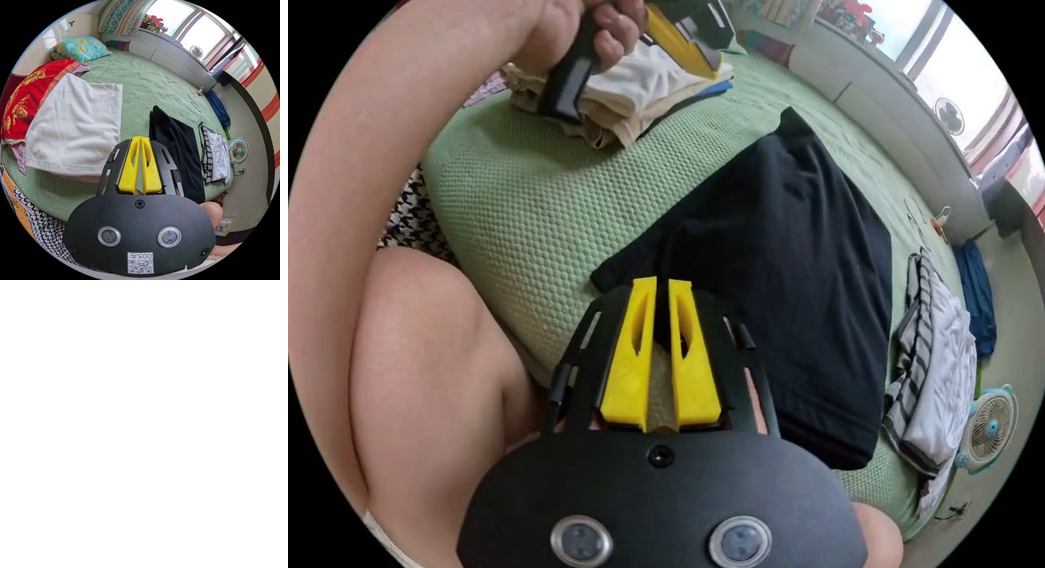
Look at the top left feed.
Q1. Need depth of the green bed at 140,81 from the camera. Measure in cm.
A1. 48.6 cm.

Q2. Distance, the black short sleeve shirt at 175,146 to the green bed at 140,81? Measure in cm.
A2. 48.8 cm.

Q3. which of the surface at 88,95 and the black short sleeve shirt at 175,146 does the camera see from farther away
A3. The black short sleeve shirt at 175,146.

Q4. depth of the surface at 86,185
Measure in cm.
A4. 19.8 cm.

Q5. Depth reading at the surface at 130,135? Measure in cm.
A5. 29.8 cm.

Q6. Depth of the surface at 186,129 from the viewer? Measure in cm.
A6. 44.3 cm.

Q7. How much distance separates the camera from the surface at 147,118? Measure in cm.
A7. 36.1 cm.

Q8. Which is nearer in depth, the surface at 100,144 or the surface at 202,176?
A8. The surface at 100,144.

